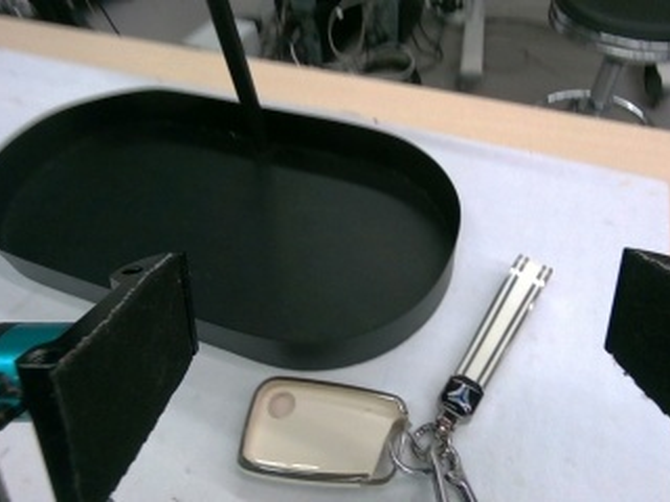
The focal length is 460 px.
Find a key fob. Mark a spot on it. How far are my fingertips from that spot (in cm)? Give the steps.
Where the fingertips would meet: pixel (387, 277), depth ≈ 11.2 cm
Key fob: pixel (323, 427), depth ≈ 18.8 cm
Forward = object depth - fingertip depth = 18.8 - 11.2 = 7.6 cm
Right of the fingertips ≈ -2.0 cm
Down from the fingertips ≈ 6.7 cm
Distance = sqrt(forward^2 + right^2 + down^2) = sqrt(7.6^2 + (-2.0)^2 + 6.7^2) = 10.3 cm
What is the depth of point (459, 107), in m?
0.38
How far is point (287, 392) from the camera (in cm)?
19.7
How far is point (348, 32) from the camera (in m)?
1.62
